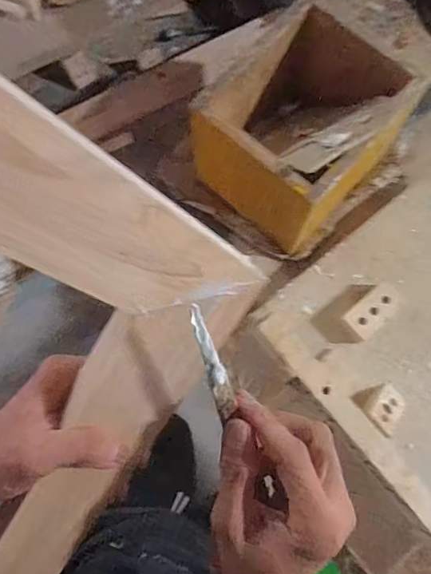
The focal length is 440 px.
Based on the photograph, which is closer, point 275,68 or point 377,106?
point 377,106

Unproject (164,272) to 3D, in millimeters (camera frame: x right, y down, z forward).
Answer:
(-25, -7, 216)

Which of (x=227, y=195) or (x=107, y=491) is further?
(x=227, y=195)

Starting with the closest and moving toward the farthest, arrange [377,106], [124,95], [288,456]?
1. [288,456]
2. [377,106]
3. [124,95]

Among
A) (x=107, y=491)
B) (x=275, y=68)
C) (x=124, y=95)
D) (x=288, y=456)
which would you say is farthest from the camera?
(x=124, y=95)

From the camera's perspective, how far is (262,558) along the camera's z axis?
0.741 ft

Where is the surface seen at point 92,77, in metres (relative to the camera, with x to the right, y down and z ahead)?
(-0.195, -0.330, 0.710)

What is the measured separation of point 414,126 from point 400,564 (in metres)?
0.573

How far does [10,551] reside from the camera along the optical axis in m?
0.270

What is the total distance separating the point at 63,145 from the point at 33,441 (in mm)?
151

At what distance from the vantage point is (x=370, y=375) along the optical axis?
0.544m

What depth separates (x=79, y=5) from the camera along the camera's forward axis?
1.931 feet

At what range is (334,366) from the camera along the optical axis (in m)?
0.541

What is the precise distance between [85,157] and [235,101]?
0.410m

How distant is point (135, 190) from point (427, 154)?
601mm

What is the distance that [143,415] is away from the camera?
0.250 m

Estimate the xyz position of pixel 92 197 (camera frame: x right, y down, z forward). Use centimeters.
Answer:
(-5.1, -3.7, 18.6)

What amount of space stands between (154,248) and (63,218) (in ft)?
0.140

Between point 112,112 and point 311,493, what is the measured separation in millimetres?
589

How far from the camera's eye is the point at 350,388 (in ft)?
1.733

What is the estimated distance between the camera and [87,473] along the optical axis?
26.7 cm

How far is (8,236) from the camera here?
18.2cm

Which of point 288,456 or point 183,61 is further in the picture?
point 183,61
